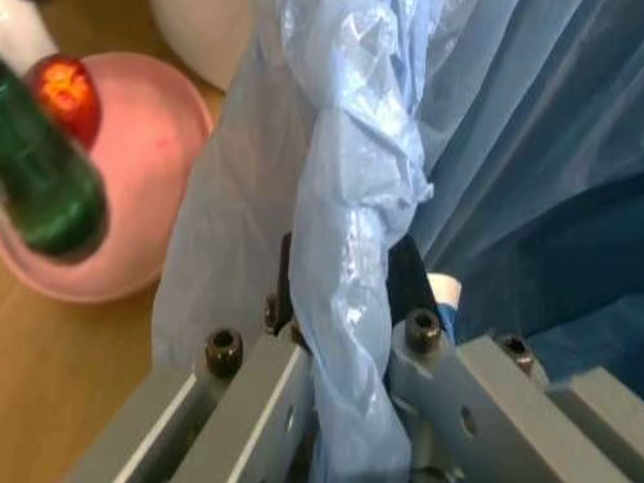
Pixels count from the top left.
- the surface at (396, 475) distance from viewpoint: 90 millimeters
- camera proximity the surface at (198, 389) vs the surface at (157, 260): the surface at (198, 389)
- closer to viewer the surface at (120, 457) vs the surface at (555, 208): the surface at (120, 457)
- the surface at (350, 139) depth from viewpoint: 91 millimeters
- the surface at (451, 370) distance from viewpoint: 85 millimeters
